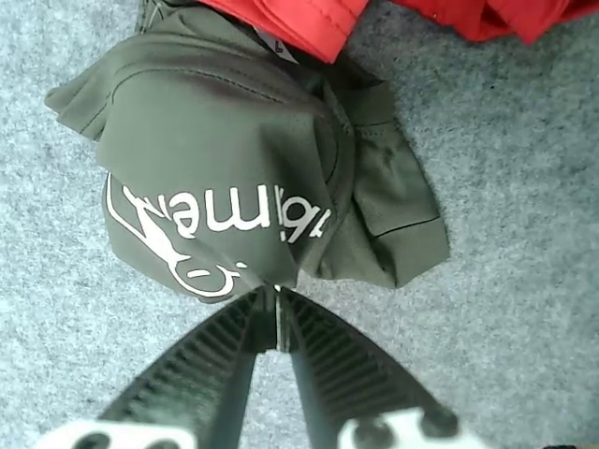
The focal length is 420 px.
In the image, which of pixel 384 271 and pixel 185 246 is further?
pixel 384 271

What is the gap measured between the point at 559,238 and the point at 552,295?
0.099ft

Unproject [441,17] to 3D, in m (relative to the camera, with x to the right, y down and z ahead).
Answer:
(0.060, -0.087, 0.177)

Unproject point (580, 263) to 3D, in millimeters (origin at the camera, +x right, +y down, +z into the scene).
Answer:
(140, 19, 210)

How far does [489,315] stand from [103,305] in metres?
0.217

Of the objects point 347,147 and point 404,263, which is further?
point 404,263

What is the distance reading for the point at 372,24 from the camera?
191 millimetres

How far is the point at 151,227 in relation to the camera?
172mm

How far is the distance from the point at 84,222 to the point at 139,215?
0.275 ft

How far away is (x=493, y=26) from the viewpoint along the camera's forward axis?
17.7 centimetres

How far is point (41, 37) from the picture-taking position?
21.1cm

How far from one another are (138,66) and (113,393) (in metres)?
0.207

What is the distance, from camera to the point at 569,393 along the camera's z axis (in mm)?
227

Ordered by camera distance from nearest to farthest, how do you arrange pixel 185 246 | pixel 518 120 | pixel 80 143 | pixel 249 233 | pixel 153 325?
1. pixel 249 233
2. pixel 185 246
3. pixel 518 120
4. pixel 80 143
5. pixel 153 325

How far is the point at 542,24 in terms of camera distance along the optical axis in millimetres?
151

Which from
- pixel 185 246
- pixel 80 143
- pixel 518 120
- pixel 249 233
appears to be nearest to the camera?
pixel 249 233

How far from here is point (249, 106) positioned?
131 mm

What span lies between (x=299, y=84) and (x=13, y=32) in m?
0.155

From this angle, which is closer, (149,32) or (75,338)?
(149,32)

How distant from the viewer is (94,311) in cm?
25.2

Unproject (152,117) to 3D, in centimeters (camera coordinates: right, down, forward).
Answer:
(-5.0, -3.7, 14.4)

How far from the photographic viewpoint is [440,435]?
0.240ft

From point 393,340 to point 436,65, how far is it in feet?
0.469
